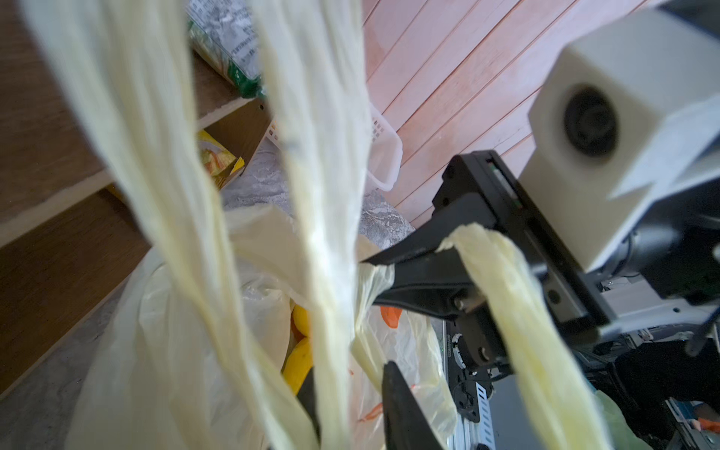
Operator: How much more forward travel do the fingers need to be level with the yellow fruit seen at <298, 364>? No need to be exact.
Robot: Counting only the direction the gripper points, the yellow fruit seen at <298, 364> is ahead of the jaw tips by 12 cm.
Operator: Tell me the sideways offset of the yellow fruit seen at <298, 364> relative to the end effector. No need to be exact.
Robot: In the left-right direction, the yellow fruit seen at <298, 364> is displaced from the claw by 6 cm left.
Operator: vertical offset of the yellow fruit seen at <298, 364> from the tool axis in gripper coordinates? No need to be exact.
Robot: For the arm to point straight at the yellow fruit seen at <298, 364>, its up/down shift in the tool frame is 15 cm down.
